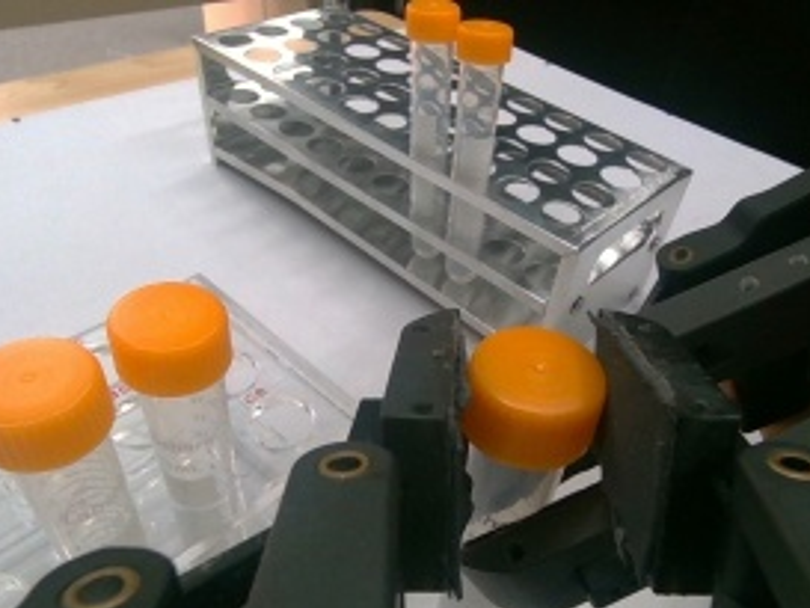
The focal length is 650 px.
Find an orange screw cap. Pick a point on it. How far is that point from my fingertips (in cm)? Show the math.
Where the fingertips would meet: at (520, 367), depth ≈ 11.2 cm
Orange screw cap: at (167, 327), depth ≈ 11.4 cm
Forward = object depth - fingertip depth = 11.4 - 11.2 = 0.2 cm
Right of the fingertips ≈ -6.2 cm
Down from the fingertips ≈ -0.7 cm
Distance = √(forward² + right² + down²) = √(0.2² + (-6.2)² + (-0.7)²) = 6.2 cm
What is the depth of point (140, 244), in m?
0.32
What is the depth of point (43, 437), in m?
0.10
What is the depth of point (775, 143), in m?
1.04
